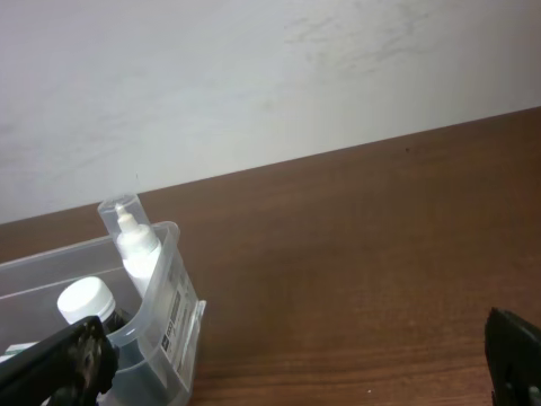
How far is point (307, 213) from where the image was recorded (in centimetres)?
46.6

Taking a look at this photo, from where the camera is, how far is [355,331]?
0.296 m

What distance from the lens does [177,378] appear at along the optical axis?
0.264 meters

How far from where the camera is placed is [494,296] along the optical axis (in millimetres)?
287

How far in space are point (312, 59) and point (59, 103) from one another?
1.422 feet

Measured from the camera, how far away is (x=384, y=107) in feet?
1.891

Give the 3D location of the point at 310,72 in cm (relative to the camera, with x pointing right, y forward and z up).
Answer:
(6.2, 56.2, 20.1)

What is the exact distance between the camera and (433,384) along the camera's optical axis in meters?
0.242

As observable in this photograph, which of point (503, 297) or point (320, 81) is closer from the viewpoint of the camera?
point (503, 297)

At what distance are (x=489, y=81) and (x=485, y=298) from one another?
0.397 m

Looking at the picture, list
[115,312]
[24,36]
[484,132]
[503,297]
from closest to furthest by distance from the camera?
[115,312] → [503,297] → [484,132] → [24,36]

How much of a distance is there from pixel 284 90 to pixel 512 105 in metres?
0.357

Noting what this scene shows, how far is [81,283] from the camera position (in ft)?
0.805

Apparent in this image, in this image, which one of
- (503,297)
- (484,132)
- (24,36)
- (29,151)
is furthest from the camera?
(29,151)

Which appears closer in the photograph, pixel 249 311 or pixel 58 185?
pixel 249 311

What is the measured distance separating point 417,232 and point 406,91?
0.279 meters

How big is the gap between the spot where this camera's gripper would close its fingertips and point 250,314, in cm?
26.0

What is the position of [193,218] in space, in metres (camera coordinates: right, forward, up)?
(-0.113, 0.541, -0.022)

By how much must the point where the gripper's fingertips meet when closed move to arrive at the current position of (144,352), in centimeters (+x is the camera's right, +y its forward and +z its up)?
(-8.1, 13.5, -5.9)

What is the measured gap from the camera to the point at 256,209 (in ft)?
1.686

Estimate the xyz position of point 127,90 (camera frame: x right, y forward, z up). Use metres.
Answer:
(-0.234, 0.605, 0.184)

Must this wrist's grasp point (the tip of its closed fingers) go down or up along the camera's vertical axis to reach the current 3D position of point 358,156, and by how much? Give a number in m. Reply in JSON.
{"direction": "up", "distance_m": 0.108}

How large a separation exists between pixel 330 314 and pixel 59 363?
0.271m

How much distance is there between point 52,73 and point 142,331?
553 millimetres

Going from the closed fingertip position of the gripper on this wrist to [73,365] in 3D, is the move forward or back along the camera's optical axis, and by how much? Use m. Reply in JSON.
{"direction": "back", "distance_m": 0.019}

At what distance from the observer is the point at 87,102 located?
2.041 feet

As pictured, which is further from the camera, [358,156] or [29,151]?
[29,151]
